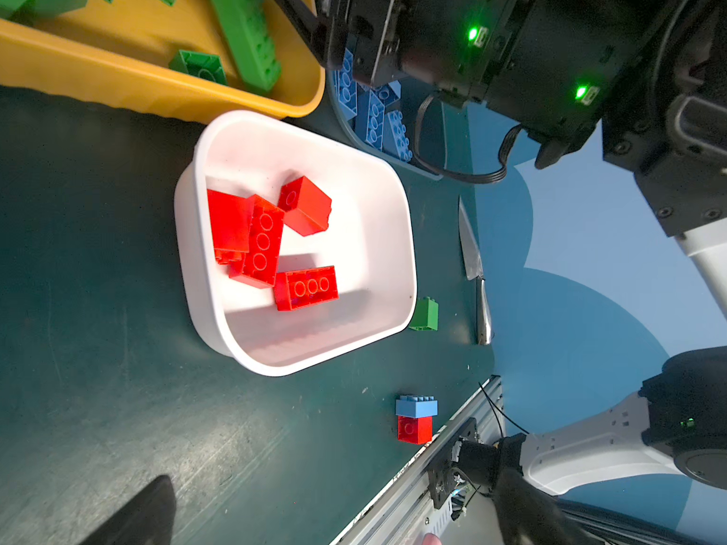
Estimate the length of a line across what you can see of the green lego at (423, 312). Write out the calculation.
True size ≈ 4.5 cm
Edge pixels: (423, 330), (424, 297)
Size in the image = √((424 − 423)² + (330 − 297)²) = 33 px
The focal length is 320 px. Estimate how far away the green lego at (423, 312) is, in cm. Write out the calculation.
Depth = focal length × true size / size in the image = 320 × 4.5 / 33 = 43.6 cm
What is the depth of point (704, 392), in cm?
27.5
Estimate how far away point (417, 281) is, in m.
0.495
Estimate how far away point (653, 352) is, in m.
0.614
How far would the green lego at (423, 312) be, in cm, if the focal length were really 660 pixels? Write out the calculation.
Depth = focal length × true size / size in the image = 660 × 4.5 / 33 = 90.0 cm
